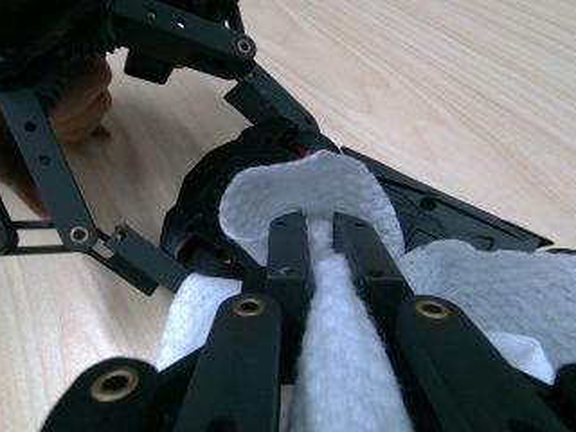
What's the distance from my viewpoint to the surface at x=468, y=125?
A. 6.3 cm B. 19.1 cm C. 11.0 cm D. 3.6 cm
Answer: B. 19.1 cm
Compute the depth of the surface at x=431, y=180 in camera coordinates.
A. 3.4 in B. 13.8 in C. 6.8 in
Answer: C. 6.8 in
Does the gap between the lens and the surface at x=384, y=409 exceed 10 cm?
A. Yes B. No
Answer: B. No
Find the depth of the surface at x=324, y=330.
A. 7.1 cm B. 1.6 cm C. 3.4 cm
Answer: A. 7.1 cm
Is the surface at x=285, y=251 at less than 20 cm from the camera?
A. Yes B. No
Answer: A. Yes
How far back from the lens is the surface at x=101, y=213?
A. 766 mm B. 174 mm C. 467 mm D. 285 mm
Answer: B. 174 mm
